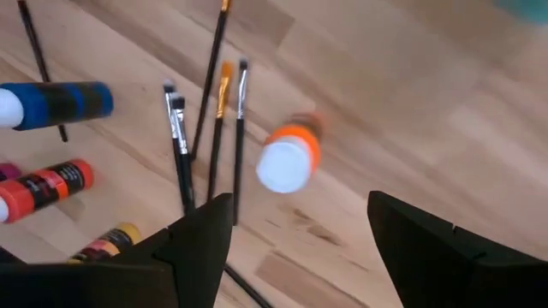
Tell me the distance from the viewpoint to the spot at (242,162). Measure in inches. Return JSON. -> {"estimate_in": 9.8}
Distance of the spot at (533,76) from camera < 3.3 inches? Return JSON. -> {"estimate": false}
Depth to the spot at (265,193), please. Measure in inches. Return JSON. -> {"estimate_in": 9.9}
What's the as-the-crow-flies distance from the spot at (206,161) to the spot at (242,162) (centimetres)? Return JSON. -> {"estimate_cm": 3.5}
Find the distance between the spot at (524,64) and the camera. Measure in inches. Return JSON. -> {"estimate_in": 7.4}
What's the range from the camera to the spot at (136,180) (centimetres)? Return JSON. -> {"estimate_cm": 27.7}
